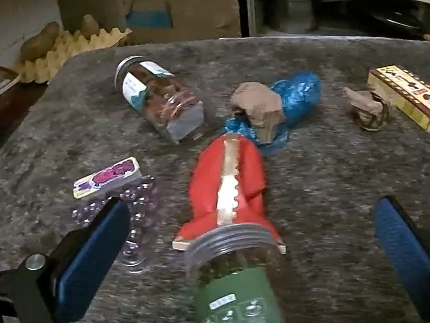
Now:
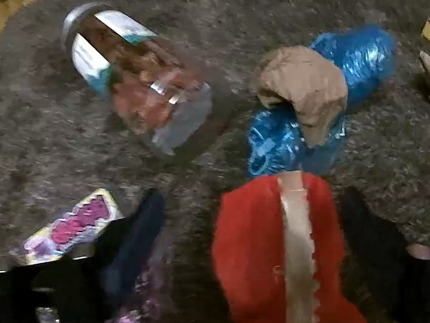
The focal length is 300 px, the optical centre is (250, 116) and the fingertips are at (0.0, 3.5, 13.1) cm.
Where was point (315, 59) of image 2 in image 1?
[263, 88]
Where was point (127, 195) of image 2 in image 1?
[146, 163]
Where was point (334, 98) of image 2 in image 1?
[272, 110]
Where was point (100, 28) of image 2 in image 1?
[142, 70]
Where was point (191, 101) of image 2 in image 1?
[190, 108]
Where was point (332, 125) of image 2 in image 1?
[277, 132]
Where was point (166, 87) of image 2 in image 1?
[177, 99]
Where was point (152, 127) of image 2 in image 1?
[166, 122]
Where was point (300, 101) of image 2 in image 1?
[250, 109]
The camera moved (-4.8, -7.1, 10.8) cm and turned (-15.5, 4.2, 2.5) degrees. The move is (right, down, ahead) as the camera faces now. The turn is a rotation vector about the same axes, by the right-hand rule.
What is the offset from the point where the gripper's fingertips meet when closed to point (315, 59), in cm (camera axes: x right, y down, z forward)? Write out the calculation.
Same point in image 1: (263, 88)
Lens distortion: small
Without the rotation = (263, 88) rotated by (15.5, -4.2, -2.5) degrees = (238, 2)
Shift in x = 238 - 315 = -77 px
Pixels from centre = 238 - 250 = -12 px
Depth = (focal length * move right - pixels from centre * move ahead) / shift = (300 * (-4.8) - (-12) * 10.8) / (-77) = (-1440 - (-129.6)) / (-77) = -1310.4 / (-77) = 17.0 cm
Right of the camera = (x - centre x) * depth / focal length = (315 - 250) * 17.0 / 300 = 3.7 cm
Down from the camera = (y - centre y) * depth / focal length = (59 - 116) * 17.0 / 300 = -3.2 cm
From the fingertips = (right, down, depth) - fingertips = (3.7, -3.2, 17.0) - (0.0, 3.5, 13.1) = (3.7, -6.7, 3.9) cm
Between the fingers? no
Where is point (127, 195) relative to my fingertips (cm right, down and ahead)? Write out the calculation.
Same point in image 1: (146, 163)
Lens distortion: large, but it mostly cancels out here
Without the rotation = (146, 163) rotated by (15.5, -4.2, -2.5) degrees = (122, 87)
Shift in y = 87 - 195 = -108 px
Pixels from centre = 87 - 116 = -29 px
Depth = (focal length * move down - pixels from centre * move ahead) / shift = (300 * (-7.1) - (-29) * 10.8) / (-108) = (-2130 - (-313.2)) / (-108) = -1816.8 / (-108) = 16.8 cm
Right of the camera ~ -7.6 cm
Down from the camera ~ 4.8 cm
From the fingertips = (right, down, depth) - fingertips = (-7.6, 4.8, 16.8) - (0.0, 3.5, 13.1) = (-7.6, 1.3, 3.7) cm
Between the fingers? no
